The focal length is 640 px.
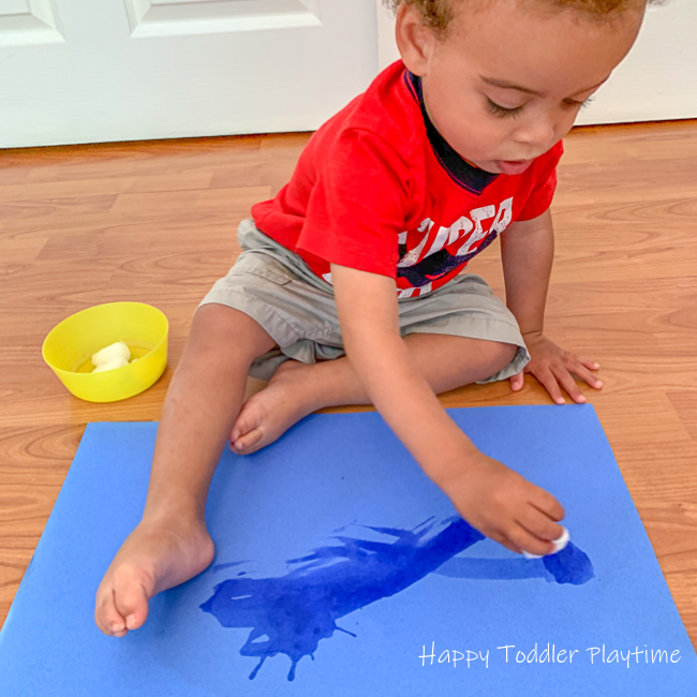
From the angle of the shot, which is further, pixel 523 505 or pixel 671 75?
pixel 671 75

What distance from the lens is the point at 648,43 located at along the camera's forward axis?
121cm

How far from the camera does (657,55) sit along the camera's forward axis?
1226mm

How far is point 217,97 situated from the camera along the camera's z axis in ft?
4.21

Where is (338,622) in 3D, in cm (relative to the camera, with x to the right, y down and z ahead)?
(-1, 22, 51)

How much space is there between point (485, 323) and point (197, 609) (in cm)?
40

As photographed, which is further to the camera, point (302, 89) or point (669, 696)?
point (302, 89)

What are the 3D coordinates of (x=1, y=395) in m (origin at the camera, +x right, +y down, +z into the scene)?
(-0.41, 0.05, 0.75)

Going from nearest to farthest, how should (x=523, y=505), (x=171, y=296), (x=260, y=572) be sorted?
(x=523, y=505)
(x=260, y=572)
(x=171, y=296)

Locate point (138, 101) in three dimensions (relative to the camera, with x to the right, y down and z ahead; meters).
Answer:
(-0.42, -0.50, 1.28)

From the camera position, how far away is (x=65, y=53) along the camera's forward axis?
122cm

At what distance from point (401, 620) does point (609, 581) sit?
0.18 meters

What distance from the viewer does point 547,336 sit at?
0.79 m

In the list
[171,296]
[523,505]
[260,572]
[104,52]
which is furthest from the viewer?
[104,52]

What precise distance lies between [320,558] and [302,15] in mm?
1039

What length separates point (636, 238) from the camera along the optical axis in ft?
3.16

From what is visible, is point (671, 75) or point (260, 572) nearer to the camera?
point (260, 572)

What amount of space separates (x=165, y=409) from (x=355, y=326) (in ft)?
0.71

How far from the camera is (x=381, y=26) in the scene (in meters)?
1.18

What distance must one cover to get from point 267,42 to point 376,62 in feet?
0.70

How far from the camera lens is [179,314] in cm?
86

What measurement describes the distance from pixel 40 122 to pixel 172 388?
0.97 m

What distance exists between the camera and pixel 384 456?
0.64m
